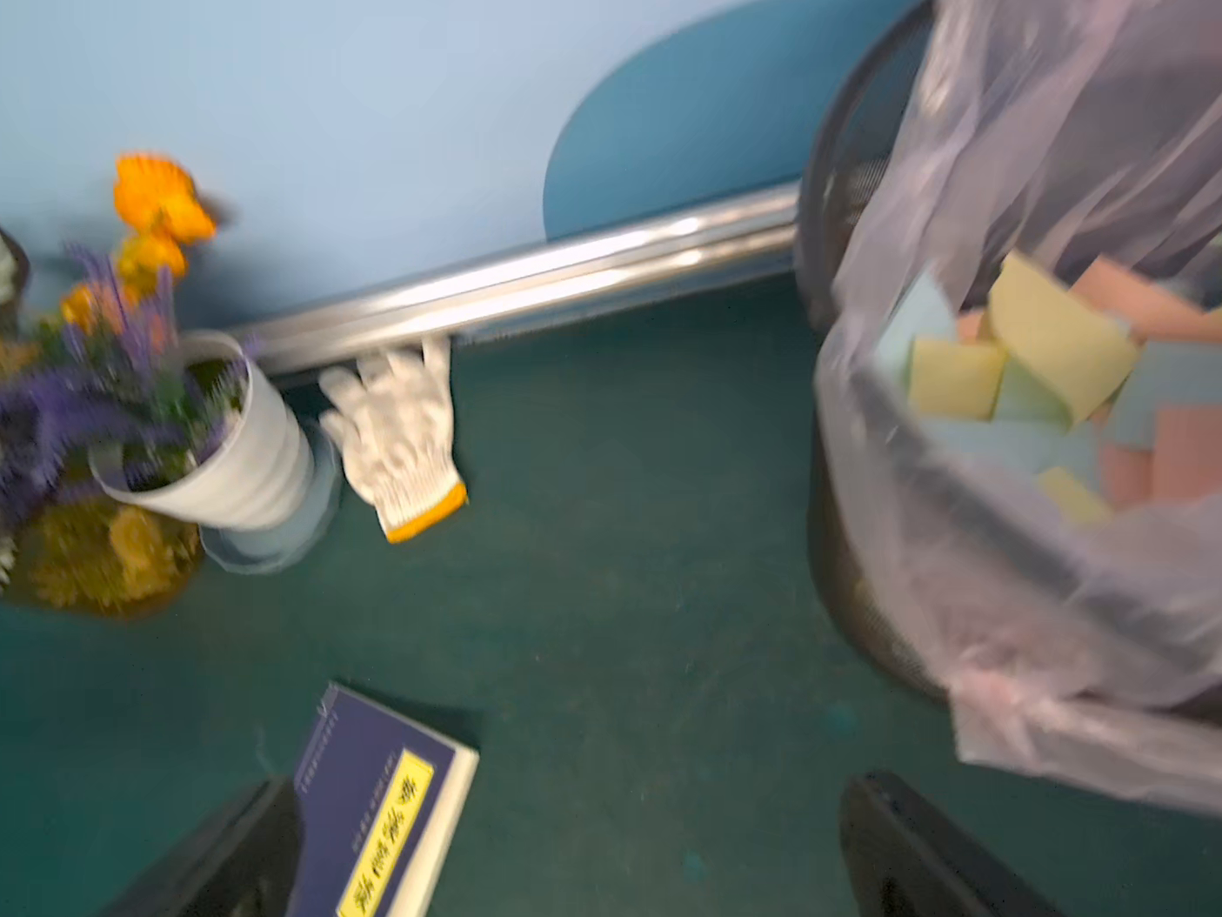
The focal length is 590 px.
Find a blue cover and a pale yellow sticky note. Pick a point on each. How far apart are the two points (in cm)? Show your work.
Blue cover: pixel (358, 741), depth ≈ 42.8 cm
Pale yellow sticky note: pixel (1077, 350), depth ≈ 25.8 cm
Offset in the image plane ≈ 43.8 cm
Depth offset = 42.8 − 25.8 = 17.0 cm
Total distance = √(offset in the image plane² + depth offset²) = √(43.8² + 17.0²) = 47.0 cm
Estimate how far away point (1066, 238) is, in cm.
26.0
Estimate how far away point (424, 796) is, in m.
0.39
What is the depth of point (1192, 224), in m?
0.24
